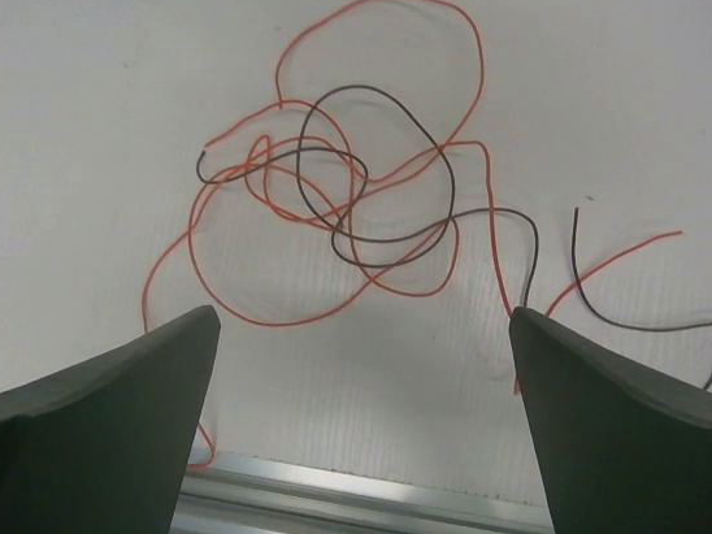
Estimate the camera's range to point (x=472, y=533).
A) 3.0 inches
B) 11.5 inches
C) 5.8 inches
B
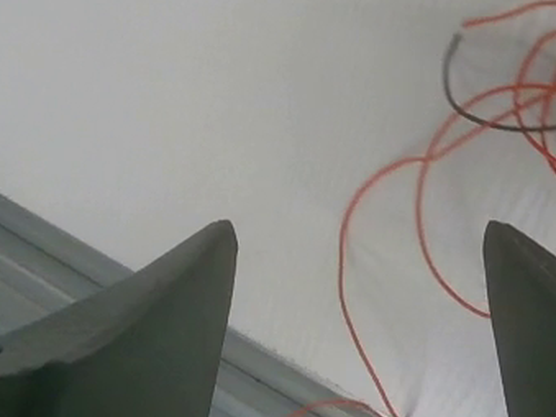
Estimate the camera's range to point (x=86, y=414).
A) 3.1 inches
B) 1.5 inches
A
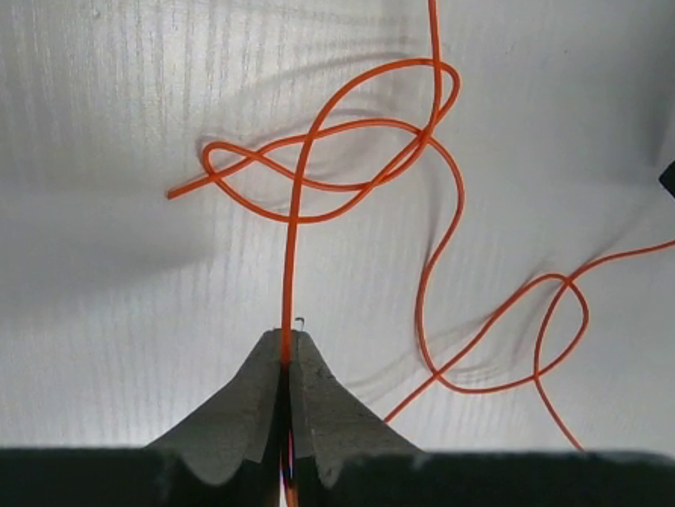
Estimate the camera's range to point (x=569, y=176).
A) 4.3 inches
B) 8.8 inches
B
